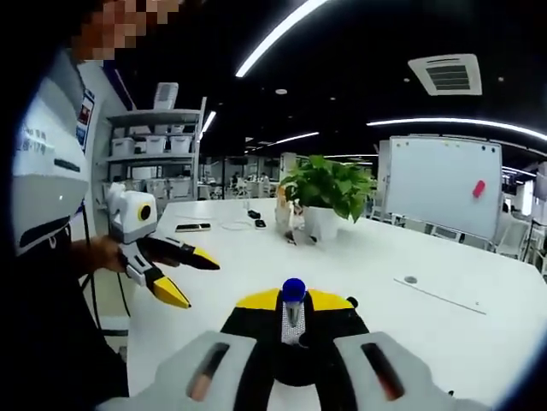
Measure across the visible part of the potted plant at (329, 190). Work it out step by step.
Physical size ≈ 27.1 cm
Endpoints: (307, 160), (349, 216)
Apparent size = √((349 − 307)² + (216 − 160)²) = 70 px
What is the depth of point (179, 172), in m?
3.178
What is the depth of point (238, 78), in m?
2.603
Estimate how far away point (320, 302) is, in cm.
8.7
